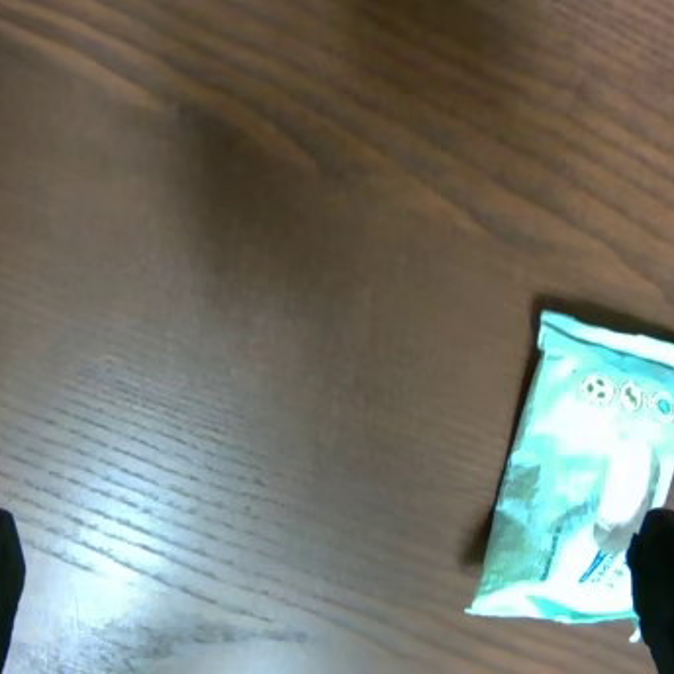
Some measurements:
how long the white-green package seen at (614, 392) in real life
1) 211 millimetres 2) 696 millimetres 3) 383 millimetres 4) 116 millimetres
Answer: 4
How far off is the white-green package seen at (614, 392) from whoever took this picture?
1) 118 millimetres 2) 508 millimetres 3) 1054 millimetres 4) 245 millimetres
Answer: 4
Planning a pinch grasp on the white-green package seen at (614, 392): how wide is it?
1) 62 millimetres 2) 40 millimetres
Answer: 1
